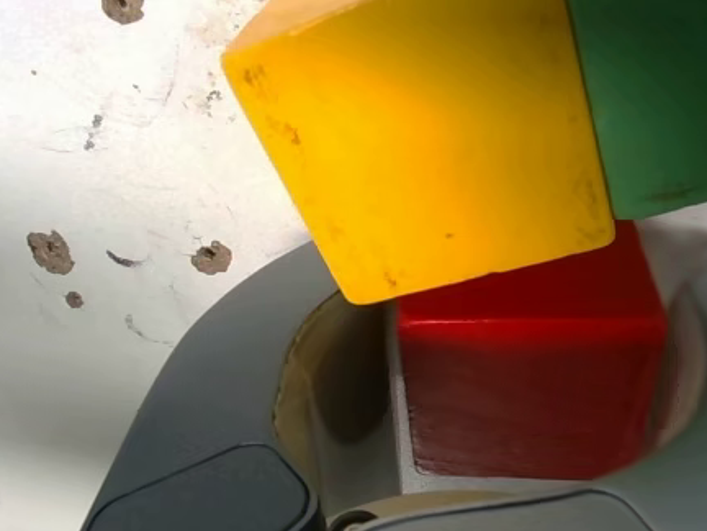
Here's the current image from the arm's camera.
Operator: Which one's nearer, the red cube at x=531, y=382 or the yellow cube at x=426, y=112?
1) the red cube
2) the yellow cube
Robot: 2)
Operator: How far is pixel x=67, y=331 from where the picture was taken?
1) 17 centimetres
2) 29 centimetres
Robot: 1)
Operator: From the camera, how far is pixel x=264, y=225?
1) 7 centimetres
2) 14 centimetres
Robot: 2)
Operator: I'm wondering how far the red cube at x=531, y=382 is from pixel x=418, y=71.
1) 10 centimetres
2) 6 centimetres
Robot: 2)
